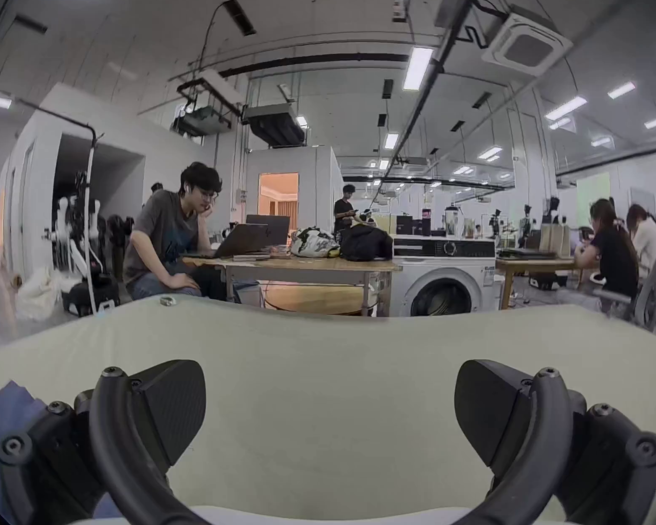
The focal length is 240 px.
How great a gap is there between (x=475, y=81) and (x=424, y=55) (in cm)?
392.1

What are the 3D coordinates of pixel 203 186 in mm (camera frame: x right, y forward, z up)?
(-683, 1155, 407)

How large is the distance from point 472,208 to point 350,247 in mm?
7427

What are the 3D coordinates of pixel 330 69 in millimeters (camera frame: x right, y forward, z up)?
(64, 4704, 4834)

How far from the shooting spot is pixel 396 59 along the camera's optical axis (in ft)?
8.975

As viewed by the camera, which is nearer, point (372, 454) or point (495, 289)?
point (372, 454)

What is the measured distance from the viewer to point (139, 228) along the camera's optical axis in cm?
90.5

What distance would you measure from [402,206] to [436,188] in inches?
54.51

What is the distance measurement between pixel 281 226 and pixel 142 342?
3.397ft

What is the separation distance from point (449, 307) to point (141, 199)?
496.5 centimetres

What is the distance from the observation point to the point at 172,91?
395.0 cm

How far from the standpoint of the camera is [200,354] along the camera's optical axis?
50.0cm

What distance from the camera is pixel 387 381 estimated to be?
44.4cm

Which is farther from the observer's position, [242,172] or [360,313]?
[242,172]

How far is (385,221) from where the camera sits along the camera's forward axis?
7.012 m

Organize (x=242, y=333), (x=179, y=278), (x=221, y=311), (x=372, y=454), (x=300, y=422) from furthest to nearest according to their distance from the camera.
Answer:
(x=179, y=278), (x=221, y=311), (x=242, y=333), (x=300, y=422), (x=372, y=454)

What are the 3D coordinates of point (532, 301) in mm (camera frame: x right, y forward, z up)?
(2671, 2364, -560)

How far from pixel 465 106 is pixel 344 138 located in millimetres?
4365

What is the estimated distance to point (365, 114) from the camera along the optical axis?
6.827 m

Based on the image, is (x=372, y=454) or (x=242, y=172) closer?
(x=372, y=454)

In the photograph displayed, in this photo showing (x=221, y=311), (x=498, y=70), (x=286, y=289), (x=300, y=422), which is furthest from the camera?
(x=498, y=70)

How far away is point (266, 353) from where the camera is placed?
55.0 cm

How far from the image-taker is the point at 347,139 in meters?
7.505
